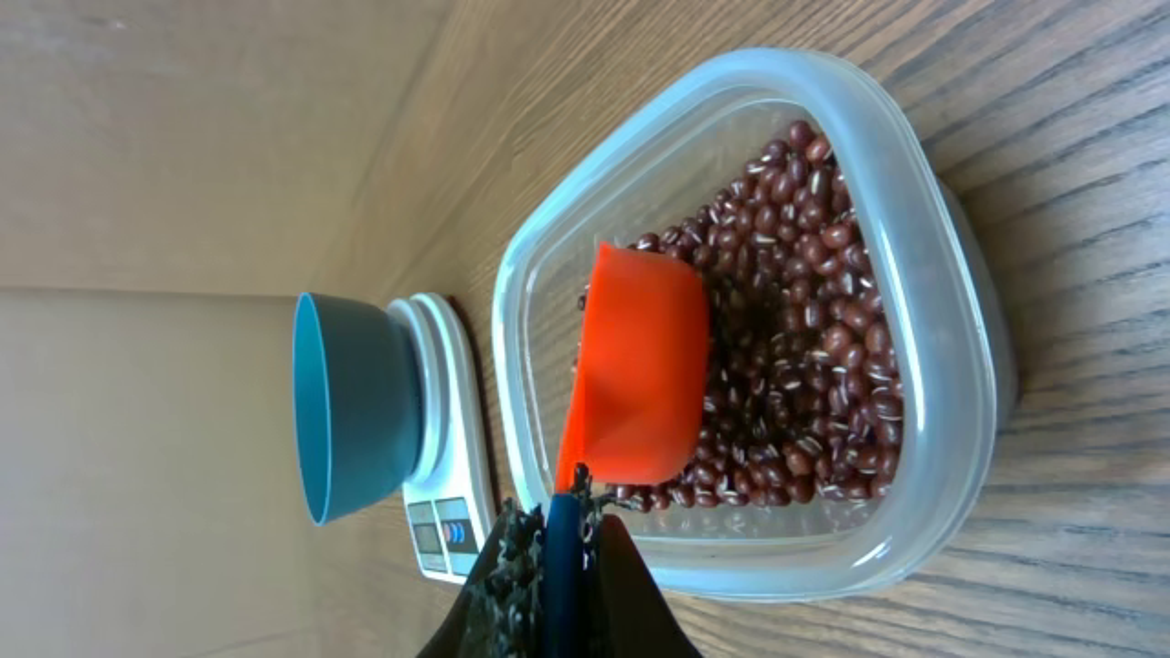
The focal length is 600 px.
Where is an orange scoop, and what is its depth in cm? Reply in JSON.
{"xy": [635, 404], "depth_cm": 13.4}
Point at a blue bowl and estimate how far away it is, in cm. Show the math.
Pixel: (355, 368)
Edges: (353, 300), (362, 506)
Size in pixels = √((362 − 353)² + (506 − 300)²) = 206 px
Physical size ≈ 13.9 cm
Distance = focal length × physical size / size in pixels = 600 × 13.9 / 206 = 40.5 cm
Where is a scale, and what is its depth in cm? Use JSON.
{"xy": [448, 483], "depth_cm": 41.9}
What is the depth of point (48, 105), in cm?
50.7
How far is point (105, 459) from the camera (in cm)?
95.3
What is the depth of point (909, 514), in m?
0.10
